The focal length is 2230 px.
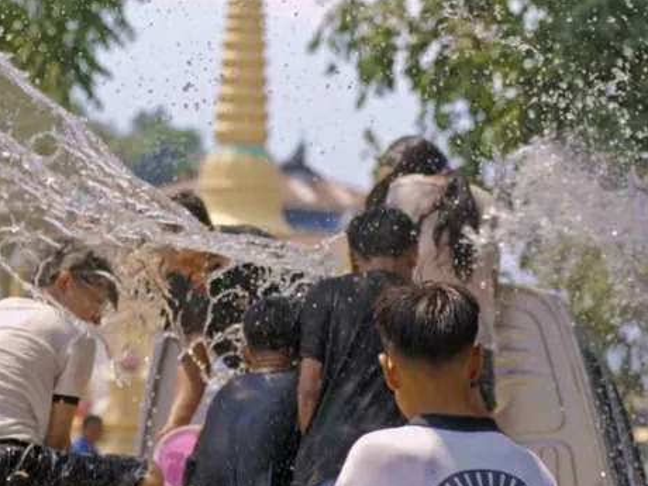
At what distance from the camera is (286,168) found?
67.0 meters

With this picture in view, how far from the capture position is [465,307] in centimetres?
456

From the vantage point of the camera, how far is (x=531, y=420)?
701 centimetres

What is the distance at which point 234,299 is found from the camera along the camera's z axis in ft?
28.0

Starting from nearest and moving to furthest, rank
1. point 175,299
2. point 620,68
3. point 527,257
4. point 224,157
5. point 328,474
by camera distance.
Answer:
point 328,474 < point 175,299 < point 527,257 < point 620,68 < point 224,157

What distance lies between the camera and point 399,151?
289 inches

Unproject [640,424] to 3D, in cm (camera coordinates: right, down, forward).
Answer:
(221, 127, 1548)

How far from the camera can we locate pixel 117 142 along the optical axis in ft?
30.8

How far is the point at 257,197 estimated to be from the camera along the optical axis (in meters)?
15.8

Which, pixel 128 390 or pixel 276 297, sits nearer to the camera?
pixel 276 297

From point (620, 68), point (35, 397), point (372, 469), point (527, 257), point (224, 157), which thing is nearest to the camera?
point (372, 469)

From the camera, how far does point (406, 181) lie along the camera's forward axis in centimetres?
698

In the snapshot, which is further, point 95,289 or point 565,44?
point 565,44

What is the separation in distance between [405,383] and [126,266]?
4005 mm

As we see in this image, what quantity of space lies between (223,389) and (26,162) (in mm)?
2485

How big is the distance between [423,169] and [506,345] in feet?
2.08

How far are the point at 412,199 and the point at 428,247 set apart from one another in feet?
0.55

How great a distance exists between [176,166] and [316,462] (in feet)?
12.8

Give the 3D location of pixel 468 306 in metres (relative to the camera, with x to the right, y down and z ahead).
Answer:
(0.30, 0.13, 4.57)

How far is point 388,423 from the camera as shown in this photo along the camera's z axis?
591 cm

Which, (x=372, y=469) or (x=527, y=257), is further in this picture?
(x=527, y=257)

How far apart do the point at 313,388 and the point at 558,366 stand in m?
1.27

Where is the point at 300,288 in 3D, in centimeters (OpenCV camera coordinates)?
(-9, 17, 838)
